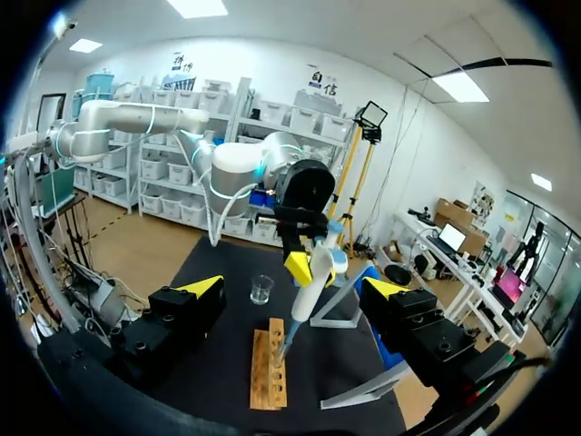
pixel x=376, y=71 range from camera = 192.7 cm
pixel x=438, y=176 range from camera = 251.4 cm
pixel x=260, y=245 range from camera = 218.3 cm
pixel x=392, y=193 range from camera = 260.2 cm
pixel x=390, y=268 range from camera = 175.8 cm
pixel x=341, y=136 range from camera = 178.3 cm
